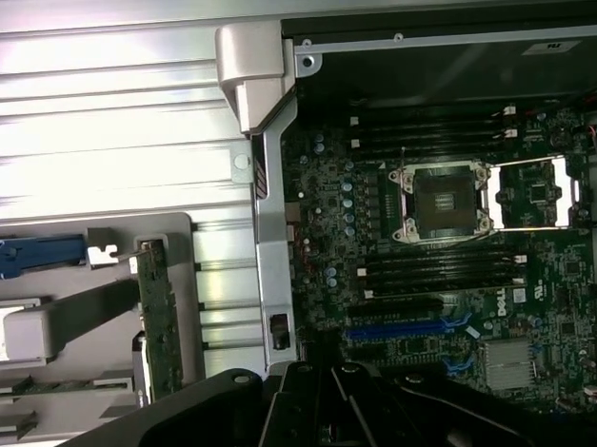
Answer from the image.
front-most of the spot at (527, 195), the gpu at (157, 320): the gpu at (157, 320)
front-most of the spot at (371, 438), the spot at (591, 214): the spot at (371, 438)
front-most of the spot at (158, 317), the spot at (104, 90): the spot at (158, 317)
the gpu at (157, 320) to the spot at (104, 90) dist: 23.3 centimeters
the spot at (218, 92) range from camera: 37.0 centimeters
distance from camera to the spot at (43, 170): 36.9 centimeters
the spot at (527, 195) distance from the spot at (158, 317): 35.4 centimeters
